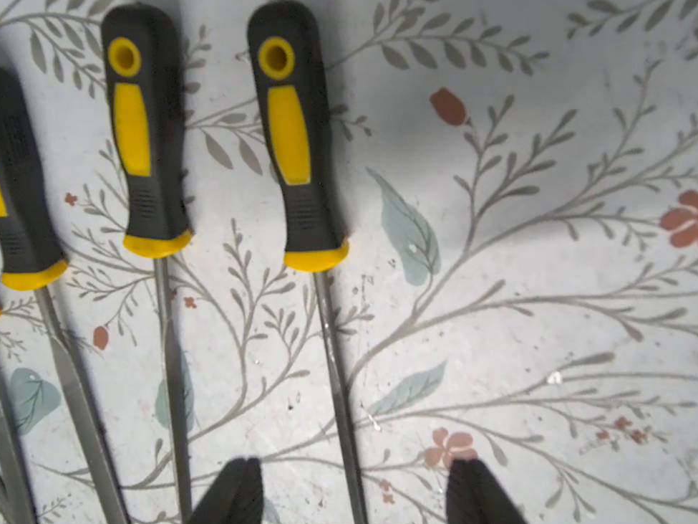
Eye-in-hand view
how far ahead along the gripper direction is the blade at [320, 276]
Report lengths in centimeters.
about 4.8 cm

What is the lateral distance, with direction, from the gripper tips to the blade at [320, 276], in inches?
left 0.5 in

